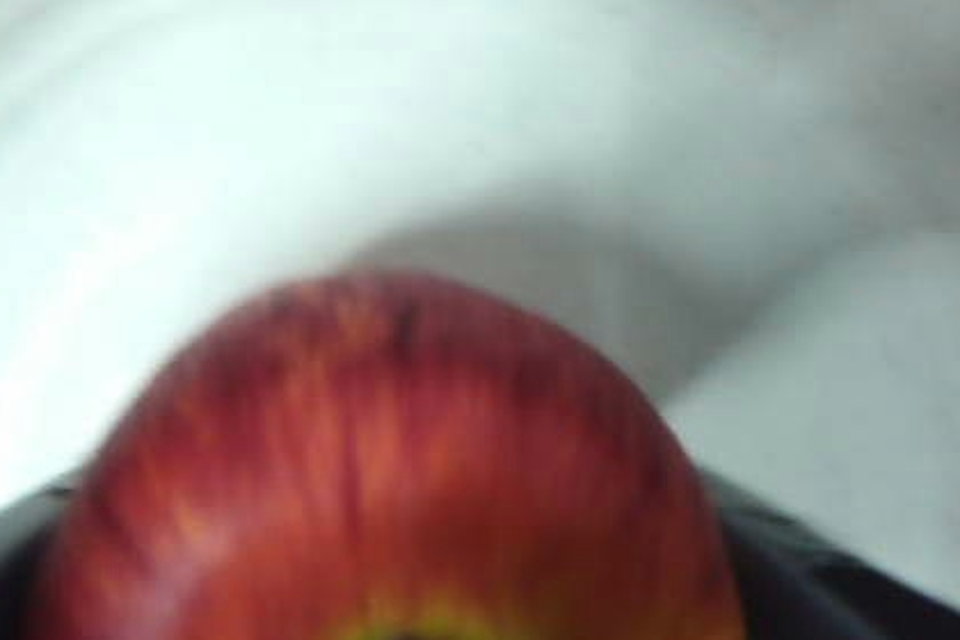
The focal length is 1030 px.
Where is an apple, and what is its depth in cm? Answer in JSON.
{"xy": [387, 526], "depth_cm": 8.1}
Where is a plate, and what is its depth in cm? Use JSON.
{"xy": [529, 30], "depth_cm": 12.8}
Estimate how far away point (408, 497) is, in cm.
8.1
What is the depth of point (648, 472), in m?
0.090
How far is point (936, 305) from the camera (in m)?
0.126
